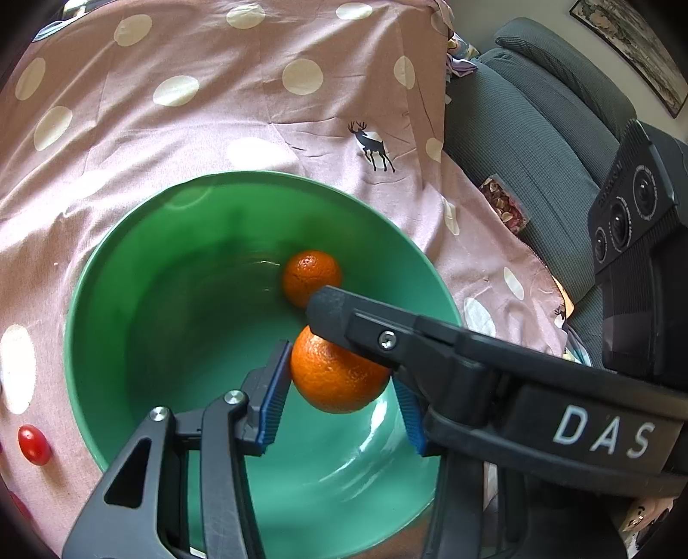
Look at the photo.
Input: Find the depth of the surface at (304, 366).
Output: 0.100 metres or so.
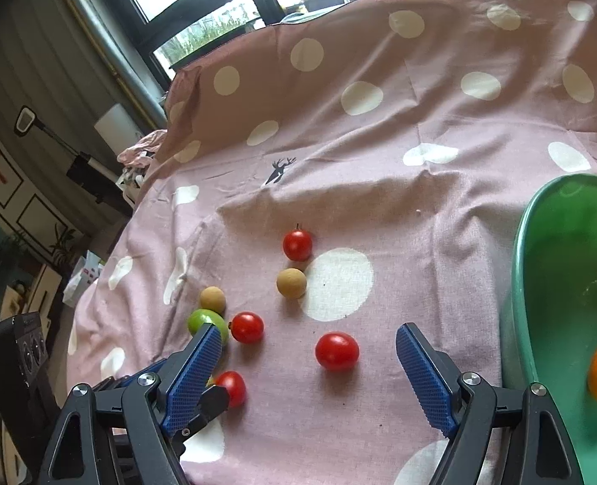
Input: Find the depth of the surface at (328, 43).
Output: 0.379 metres or so.
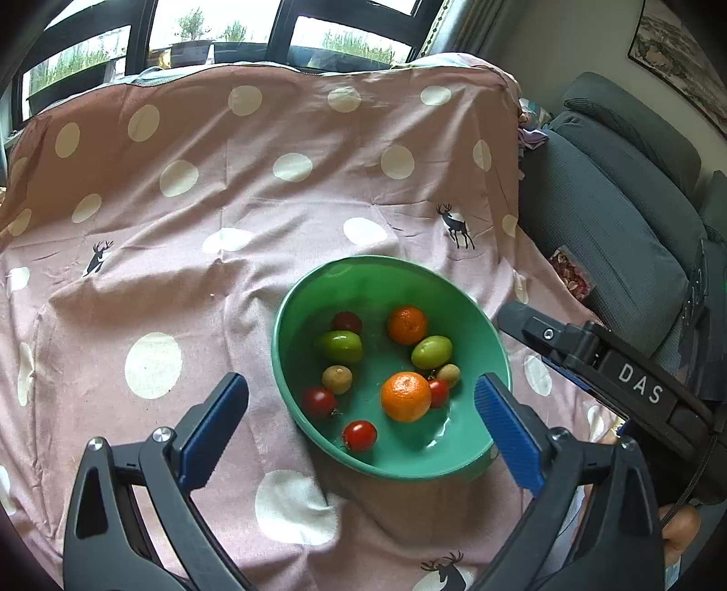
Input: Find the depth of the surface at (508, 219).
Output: 0.561 metres or so.
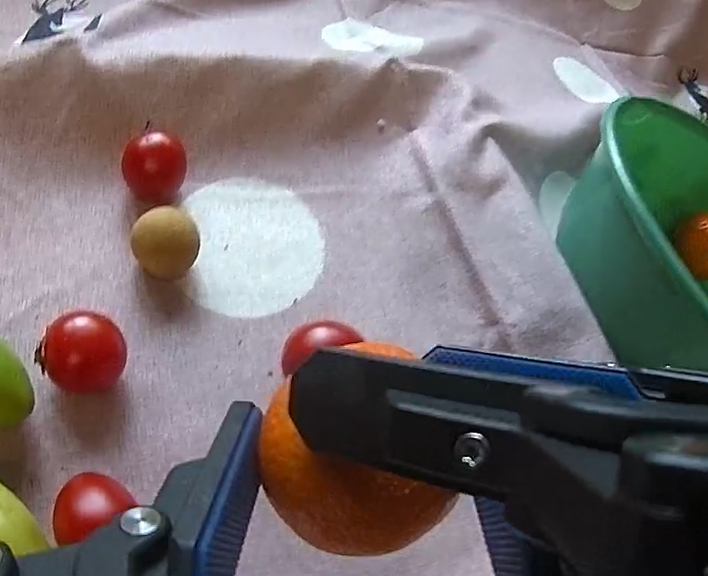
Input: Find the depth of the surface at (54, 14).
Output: 0.270 metres or so.
